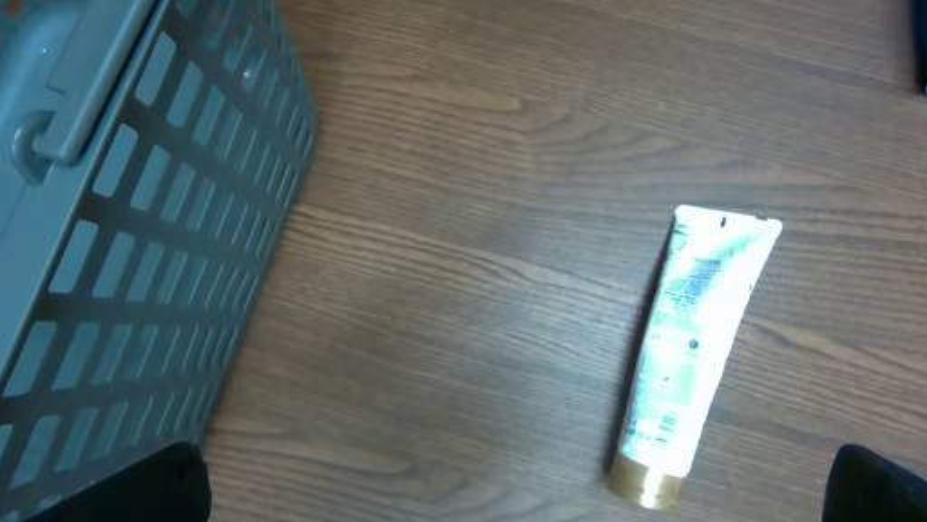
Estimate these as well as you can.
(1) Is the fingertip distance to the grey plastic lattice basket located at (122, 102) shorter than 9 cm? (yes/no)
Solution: No.
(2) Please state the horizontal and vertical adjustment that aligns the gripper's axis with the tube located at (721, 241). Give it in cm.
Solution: Right: 15.2 cm, down: 9.6 cm.
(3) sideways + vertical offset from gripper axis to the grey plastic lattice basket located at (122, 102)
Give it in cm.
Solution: Left: 12.5 cm, up: 3.8 cm.
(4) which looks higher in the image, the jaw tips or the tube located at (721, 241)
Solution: The tube located at (721, 241).
